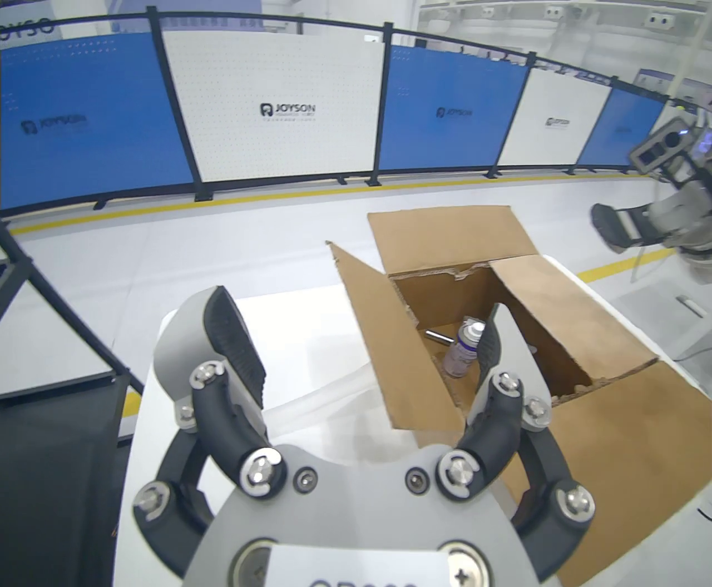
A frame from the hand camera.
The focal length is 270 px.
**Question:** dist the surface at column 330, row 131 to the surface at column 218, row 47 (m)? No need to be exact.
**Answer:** 0.88 meters

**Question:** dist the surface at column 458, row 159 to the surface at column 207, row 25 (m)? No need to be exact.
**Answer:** 2.24 meters

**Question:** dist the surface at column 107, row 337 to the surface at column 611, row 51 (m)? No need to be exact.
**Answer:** 6.80 meters

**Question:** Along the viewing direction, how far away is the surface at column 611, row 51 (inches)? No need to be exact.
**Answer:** 140 inches

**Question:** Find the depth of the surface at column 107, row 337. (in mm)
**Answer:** 1109 millimeters

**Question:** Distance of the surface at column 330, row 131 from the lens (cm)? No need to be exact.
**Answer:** 211 centimeters

